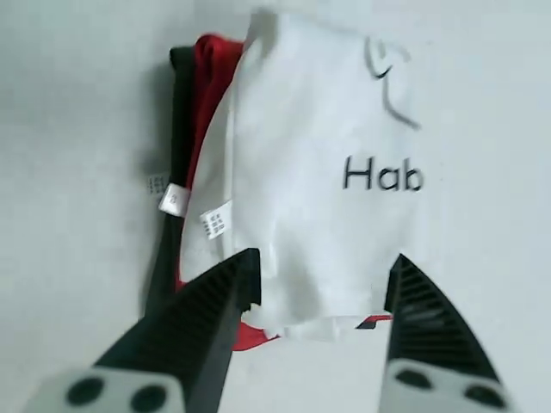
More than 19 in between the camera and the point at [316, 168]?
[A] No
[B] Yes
A
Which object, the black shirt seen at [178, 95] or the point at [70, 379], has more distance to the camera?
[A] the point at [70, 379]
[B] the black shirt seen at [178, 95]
B
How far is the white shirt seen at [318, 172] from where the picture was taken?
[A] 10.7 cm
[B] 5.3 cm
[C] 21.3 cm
C
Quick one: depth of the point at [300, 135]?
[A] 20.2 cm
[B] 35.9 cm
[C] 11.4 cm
A
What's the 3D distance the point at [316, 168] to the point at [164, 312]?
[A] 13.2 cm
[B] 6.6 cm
A
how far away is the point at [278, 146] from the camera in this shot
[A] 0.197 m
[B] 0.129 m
A
